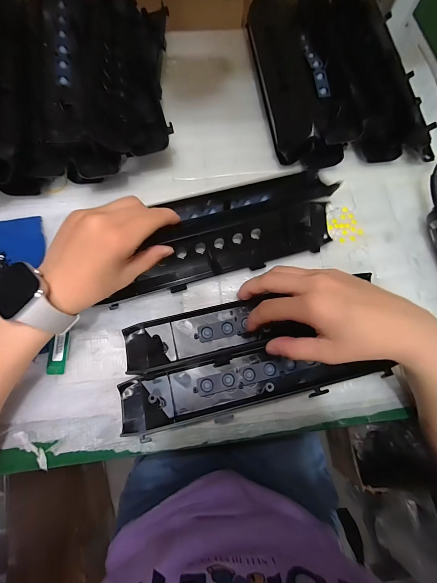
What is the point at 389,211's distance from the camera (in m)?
0.356

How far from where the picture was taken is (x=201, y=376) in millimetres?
290

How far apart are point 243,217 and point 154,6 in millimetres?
853

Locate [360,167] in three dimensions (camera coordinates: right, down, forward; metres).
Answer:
(0.185, -0.162, 0.366)

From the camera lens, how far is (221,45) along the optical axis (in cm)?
42.4

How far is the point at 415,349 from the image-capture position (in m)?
0.226

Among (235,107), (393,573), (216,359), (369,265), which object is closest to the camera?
(216,359)

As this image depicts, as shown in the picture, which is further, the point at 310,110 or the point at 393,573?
the point at 393,573

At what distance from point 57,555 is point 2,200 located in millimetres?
671

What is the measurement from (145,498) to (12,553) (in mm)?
241

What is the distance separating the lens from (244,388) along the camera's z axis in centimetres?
28.9

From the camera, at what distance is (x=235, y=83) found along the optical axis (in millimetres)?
410

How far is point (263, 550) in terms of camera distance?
0.269m

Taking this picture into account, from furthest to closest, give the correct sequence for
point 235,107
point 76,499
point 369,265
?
point 76,499 → point 235,107 → point 369,265

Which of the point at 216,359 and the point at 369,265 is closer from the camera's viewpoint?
the point at 216,359

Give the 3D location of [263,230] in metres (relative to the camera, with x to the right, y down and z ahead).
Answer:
(0.051, -0.070, 0.322)

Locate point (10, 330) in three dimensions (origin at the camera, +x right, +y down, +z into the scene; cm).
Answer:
(-17.4, 3.2, 23.5)

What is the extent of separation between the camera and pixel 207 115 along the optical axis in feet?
1.307

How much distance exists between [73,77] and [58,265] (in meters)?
0.243

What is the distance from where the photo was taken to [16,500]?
0.475 metres

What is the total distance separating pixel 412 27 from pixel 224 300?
0.555 meters

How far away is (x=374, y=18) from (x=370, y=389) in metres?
0.483

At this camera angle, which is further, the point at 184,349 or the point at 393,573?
the point at 393,573
